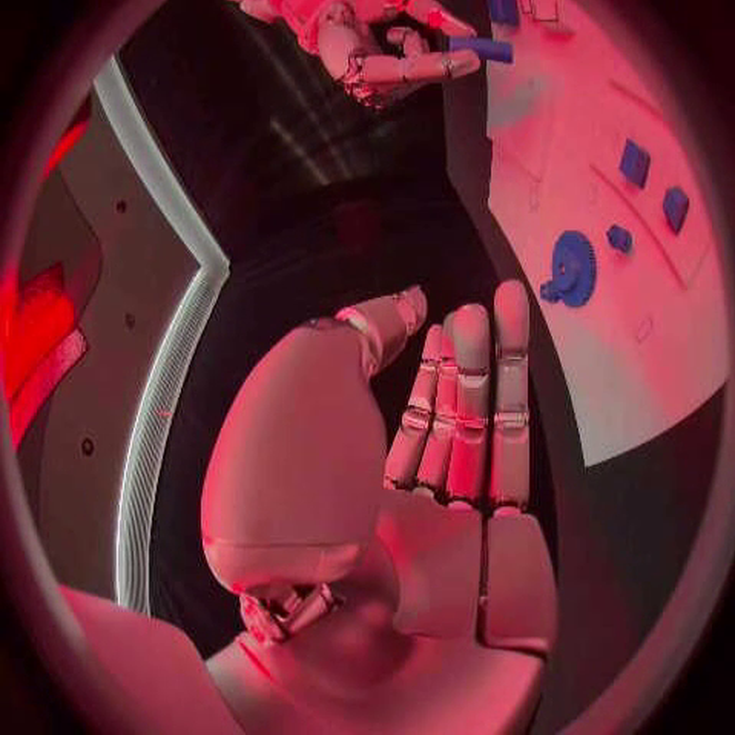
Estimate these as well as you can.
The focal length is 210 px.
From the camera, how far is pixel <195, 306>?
about 45.9 inches
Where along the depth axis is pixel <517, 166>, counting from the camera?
about 7.2 inches
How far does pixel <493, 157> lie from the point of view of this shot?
about 9.6 inches
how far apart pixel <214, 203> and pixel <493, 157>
about 80.1 inches
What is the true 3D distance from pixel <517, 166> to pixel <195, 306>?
about 68.3 inches
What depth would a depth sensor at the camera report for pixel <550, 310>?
about 7.6 inches
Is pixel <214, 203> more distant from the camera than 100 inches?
nope
